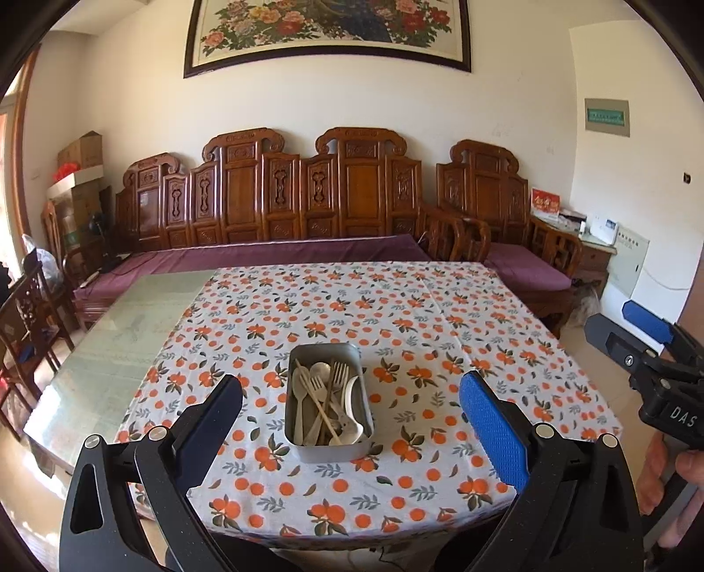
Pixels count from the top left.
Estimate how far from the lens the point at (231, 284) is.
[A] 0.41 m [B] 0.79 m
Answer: B
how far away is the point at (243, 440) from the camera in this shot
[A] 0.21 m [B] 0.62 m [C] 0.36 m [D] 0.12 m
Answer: C
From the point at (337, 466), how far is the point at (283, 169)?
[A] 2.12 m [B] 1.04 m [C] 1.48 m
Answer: C
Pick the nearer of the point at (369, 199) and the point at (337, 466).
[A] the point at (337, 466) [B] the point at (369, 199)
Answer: A
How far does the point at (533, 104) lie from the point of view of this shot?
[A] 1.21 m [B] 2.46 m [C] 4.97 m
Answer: A
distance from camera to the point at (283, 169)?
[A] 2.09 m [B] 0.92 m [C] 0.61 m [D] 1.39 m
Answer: D
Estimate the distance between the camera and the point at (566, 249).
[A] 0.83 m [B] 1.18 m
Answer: B
